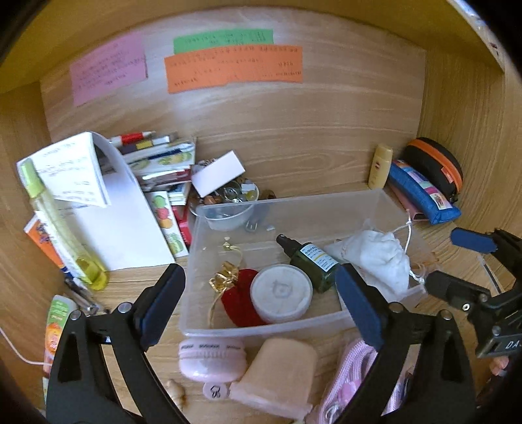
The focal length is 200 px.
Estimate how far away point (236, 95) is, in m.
0.264
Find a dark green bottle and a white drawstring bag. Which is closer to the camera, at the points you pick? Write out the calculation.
Dark green bottle: at (310, 261), depth ≈ 20.8 cm
White drawstring bag: at (378, 258), depth ≈ 16.4 cm
Compare the depths: 16.4 < 20.8
Answer: white drawstring bag
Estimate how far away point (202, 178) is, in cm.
25.9
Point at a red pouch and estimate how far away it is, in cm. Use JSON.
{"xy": [238, 303], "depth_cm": 19.1}
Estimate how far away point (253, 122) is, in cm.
29.5
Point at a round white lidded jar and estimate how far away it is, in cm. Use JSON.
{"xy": [281, 292], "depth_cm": 19.1}
